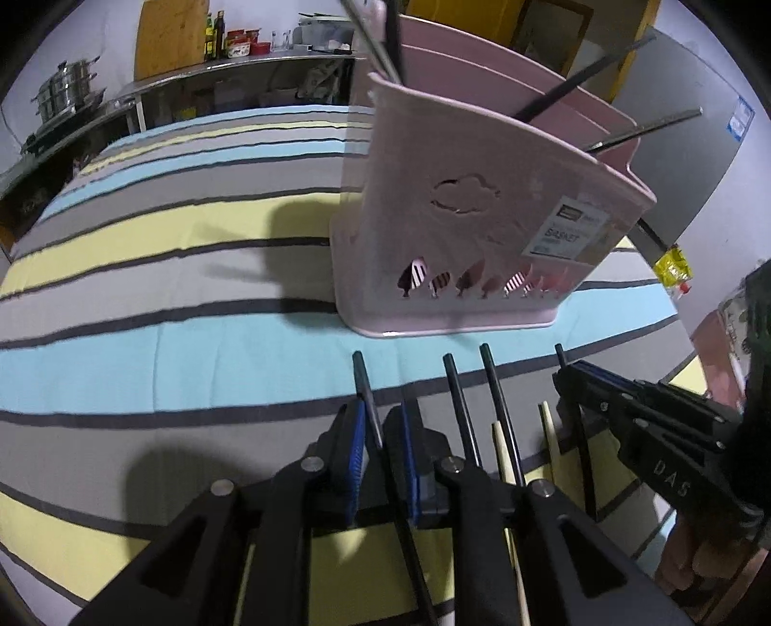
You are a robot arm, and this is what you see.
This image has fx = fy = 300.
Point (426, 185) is 78 millimeters above the table.
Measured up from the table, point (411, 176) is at 80 millimeters.
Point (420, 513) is 47 millimeters above the table.
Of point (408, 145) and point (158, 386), point (408, 145) is higher.
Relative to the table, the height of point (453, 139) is 95 millimeters.
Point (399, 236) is 55 millimeters above the table.
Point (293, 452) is 0 millimeters above the table.
